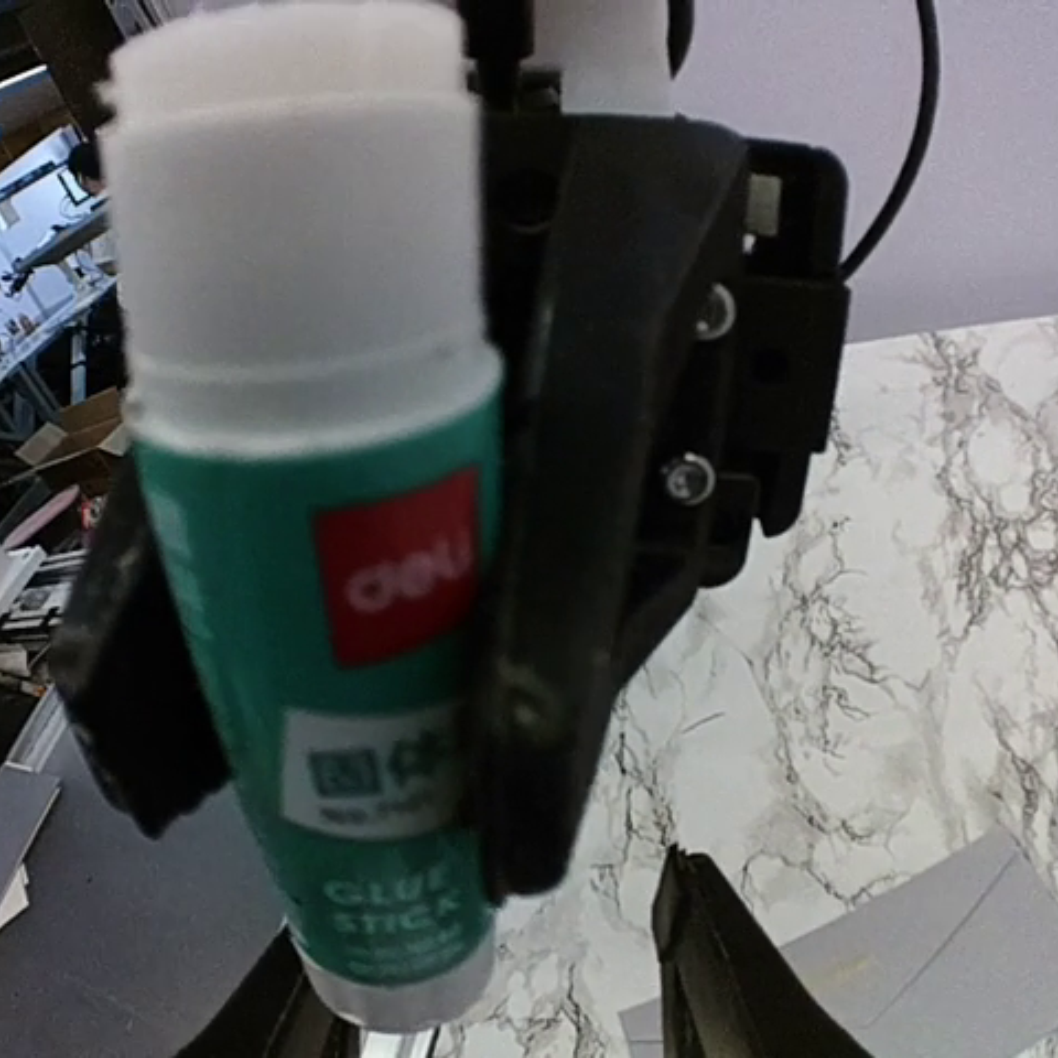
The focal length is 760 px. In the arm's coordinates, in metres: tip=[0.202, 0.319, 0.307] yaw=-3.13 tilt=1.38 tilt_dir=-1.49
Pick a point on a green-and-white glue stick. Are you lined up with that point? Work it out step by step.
Green-and-white glue stick: at (329, 552)
Going straight down, the gripper lands: below the image
Error right in the image ~ 0.018 m
Error up in the image ~ -0.016 m (measured in the arm's xy plane; from this camera angle, the point appears above the landing spot)
Image right, in the arm's axes = (cos(yaw), sin(yaw)) = (cos(-3.13), sin(-3.13)) = (-1.000, -0.012)
Image up, in the arm's axes = (-sin(yaw), cos(yaw)) = (0.012, -1.000)
Move = error right * image right + error up * image up = 0.018 * (-1.000, -0.012) + (-0.016) * (0.012, -1.000) = (-0.018, 0.016) m
Goal = tip + move = (0.202, 0.319) + (-0.018, 0.016) = (0.184, 0.335) m
Length of the move = sqrt((-0.018)**2 + 0.016**2) = 0.024 m
Lined up (within 0.02 m)? 0.024 >= 0.02, so no
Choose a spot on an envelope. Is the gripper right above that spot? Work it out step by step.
Envelope: at (935, 970)
Going straight down, the gripper lands: below the image
Error right in the image ~ 0.120 m
Error up in the image ~ 0.043 m
Image right, in the arm's axes = (cos(yaw), sin(yaw)) = (cos(-3.13), sin(-3.13)) = (-1.000, -0.012)
Image up, in the arm's axes = (-sin(yaw), cos(yaw)) = (0.012, -1.000)
Move = error right * image right + error up * image up = 0.120 * (-1.000, -0.012) + 0.043 * (0.012, -1.000) = (-0.119, -0.044) m
Goal = tip + move = (0.202, 0.319) + (-0.119, -0.044) = (0.083, 0.275) m
Length of the move = sqrt((-0.119)**2 + (-0.044)**2) = 0.127 m
Lined up (within 0.02 m)? 0.127 >= 0.02, so no
